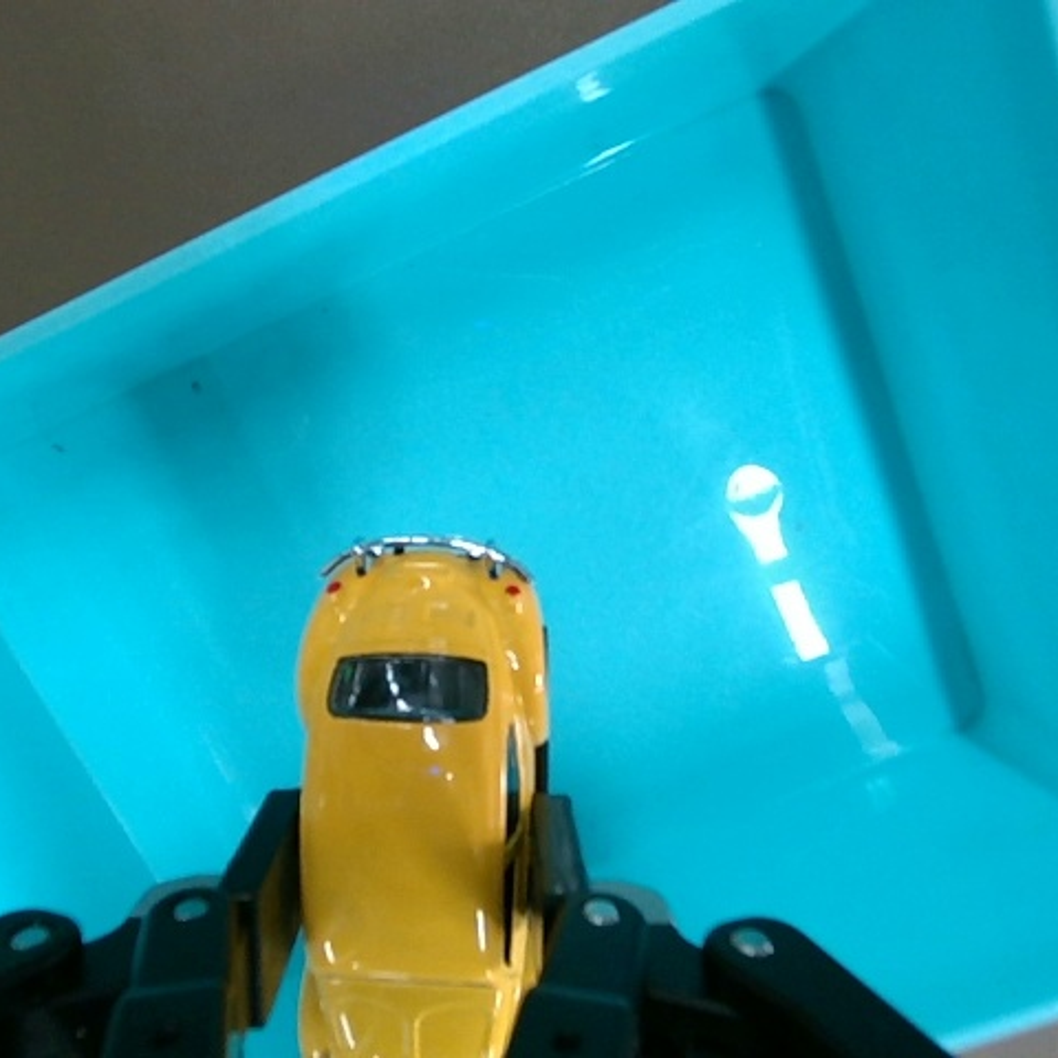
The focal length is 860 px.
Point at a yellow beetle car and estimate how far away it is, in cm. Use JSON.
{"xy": [415, 818], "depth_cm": 13.4}
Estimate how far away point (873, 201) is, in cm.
22.7
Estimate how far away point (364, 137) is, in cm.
24.5
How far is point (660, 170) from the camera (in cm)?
24.7
